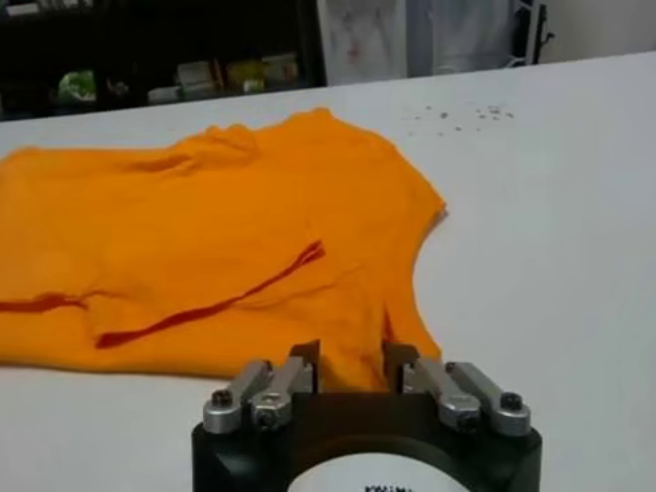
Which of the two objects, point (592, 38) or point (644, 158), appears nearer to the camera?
point (644, 158)

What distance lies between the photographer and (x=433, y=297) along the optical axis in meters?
0.268

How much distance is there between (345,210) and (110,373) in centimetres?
20.2

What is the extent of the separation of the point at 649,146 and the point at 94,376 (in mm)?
464

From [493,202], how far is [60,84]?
2.027 meters

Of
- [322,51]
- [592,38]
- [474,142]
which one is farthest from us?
[592,38]

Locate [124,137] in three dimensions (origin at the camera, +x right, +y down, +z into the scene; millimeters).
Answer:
(-269, -144, 578)

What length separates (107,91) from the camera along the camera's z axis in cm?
137.6

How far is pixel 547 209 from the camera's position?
12.75 inches

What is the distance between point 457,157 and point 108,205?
0.336 m

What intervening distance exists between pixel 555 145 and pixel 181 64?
183.7 centimetres

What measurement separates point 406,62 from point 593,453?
5.364 feet

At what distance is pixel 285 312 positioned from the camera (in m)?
0.271

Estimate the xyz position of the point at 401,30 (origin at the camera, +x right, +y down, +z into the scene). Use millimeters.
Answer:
(257, -753, 1524)

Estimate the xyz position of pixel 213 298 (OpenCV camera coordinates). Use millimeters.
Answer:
(-77, 35, 292)

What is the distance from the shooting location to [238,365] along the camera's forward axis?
10.18 inches

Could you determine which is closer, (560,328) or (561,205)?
(560,328)

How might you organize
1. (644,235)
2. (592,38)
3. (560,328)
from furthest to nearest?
(592,38) > (644,235) > (560,328)

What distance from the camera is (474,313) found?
254 millimetres

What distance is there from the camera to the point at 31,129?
66.8 cm

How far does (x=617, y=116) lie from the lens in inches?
16.85

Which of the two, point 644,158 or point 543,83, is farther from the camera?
point 543,83

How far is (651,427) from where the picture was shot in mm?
188
